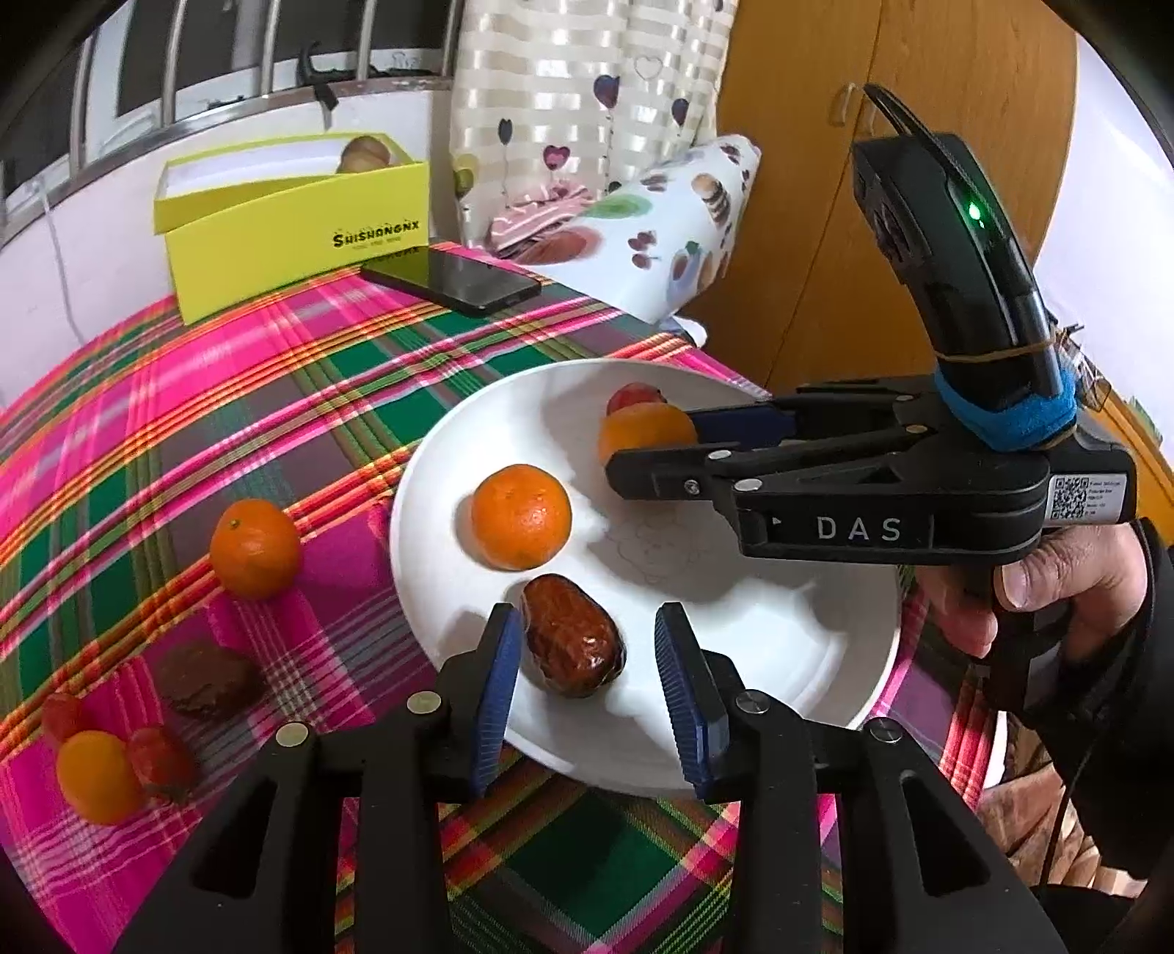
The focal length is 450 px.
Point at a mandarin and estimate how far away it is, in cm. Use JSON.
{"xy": [519, 514], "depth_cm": 14.1}
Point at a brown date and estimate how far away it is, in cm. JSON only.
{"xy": [572, 637], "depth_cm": 12.1}
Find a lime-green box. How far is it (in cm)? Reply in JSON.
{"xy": [250, 220], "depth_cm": 25.2}
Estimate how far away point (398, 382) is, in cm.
22.8
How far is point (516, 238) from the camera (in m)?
0.583
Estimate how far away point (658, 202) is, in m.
0.496
